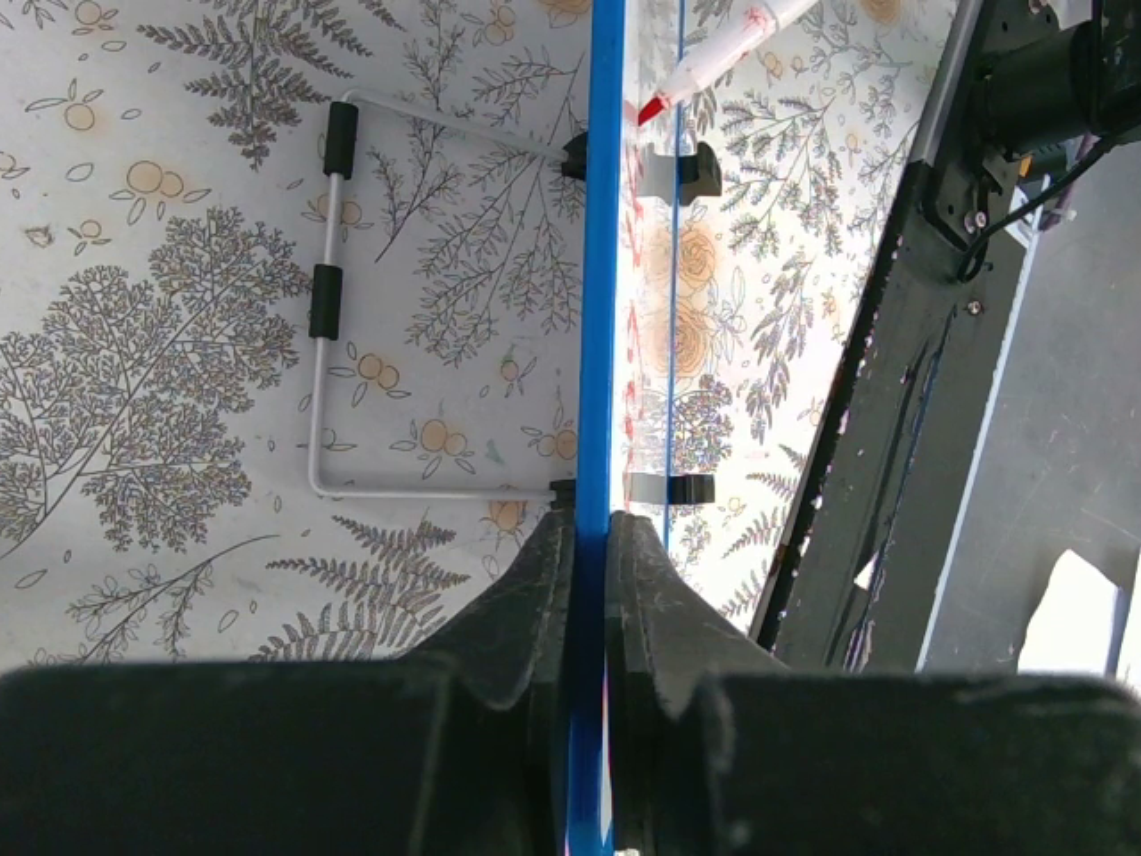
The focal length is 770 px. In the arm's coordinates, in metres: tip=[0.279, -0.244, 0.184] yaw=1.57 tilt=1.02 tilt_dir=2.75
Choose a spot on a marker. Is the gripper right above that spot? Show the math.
Marker: pixel (726, 54)
Where the gripper would land: (375, 498)
Error right in the picture ~ 0.031 m
Error up in the picture ~ 0.103 m
Picture right, in the arm's axes = (cos(yaw), sin(yaw)) = (cos(1.57), sin(1.57)) = (0.001, 1.000)
Picture up, in the arm's axes = (-sin(yaw), cos(yaw)) = (-1.000, 0.001)
Move = error right * picture right + error up * picture up = 0.031 * (0.001, 1.000) + 0.103 * (-1.000, 0.001) = (-0.103, 0.031) m
Target = tip + move = (0.279, -0.244) + (-0.103, 0.031) = (0.176, -0.213) m
Length of the move = sqrt((-0.103)**2 + 0.031**2) = 0.108 m
Lined up (within 0.02 m)? 0.108 >= 0.02, so no
